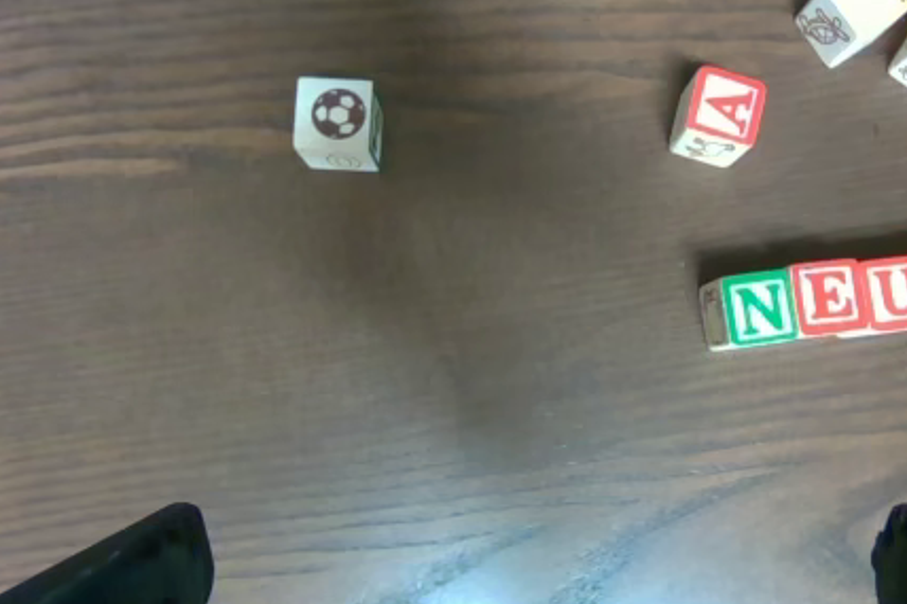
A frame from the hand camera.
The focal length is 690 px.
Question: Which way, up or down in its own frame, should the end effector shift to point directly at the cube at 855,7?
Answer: up

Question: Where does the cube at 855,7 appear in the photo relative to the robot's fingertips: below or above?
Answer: above

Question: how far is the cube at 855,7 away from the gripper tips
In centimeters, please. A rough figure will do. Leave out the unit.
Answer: 29

